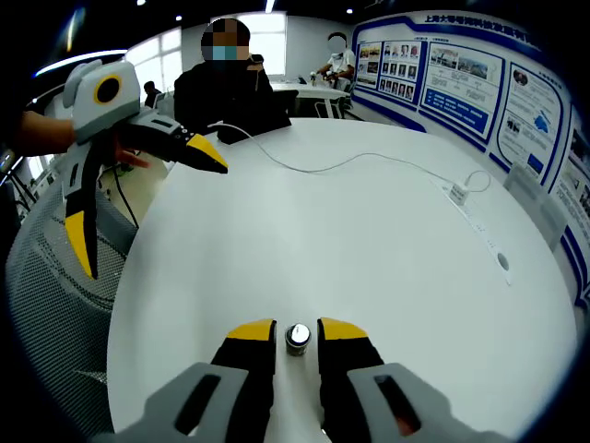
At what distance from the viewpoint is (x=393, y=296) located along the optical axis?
0.575ft

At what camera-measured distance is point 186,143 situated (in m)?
0.142

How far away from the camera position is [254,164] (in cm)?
35.6

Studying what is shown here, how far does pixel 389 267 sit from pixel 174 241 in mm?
265

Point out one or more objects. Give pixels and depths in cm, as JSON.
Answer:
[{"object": "coil-wrapped pin", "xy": [297, 337], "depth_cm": 10.4}]

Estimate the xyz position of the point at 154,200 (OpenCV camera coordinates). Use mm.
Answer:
(-256, -49, 276)

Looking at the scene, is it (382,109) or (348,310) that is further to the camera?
(382,109)

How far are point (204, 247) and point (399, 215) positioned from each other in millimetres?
274

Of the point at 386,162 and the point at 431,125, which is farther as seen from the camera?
the point at 431,125

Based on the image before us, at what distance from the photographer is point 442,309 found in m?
0.159

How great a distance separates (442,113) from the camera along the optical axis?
5.137ft

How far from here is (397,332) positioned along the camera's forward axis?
0.148 metres

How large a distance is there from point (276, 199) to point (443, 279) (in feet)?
0.833

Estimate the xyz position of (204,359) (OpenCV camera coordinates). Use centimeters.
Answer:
(-8.1, 11.2, 12.5)

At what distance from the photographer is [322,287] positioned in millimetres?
184

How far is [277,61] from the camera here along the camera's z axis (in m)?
2.995

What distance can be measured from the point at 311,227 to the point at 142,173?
2.754 meters

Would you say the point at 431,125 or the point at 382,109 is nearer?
the point at 431,125
